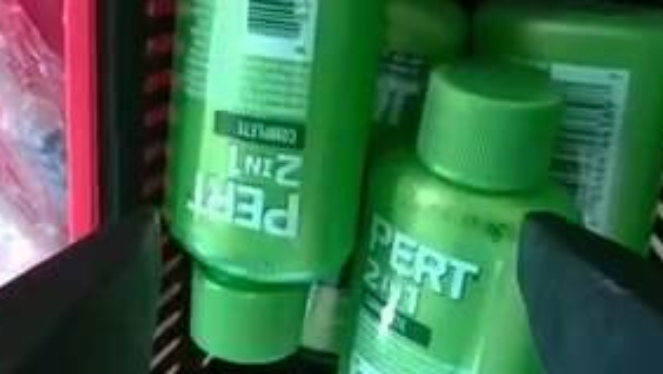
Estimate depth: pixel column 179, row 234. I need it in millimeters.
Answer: 152 millimeters
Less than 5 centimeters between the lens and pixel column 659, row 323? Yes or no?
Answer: No
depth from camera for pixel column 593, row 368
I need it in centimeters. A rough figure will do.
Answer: 9 centimeters
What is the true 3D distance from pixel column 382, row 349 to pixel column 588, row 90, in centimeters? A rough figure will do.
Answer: 6 centimeters
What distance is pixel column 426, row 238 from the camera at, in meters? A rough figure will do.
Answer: 0.14 meters
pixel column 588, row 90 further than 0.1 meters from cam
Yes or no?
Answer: Yes
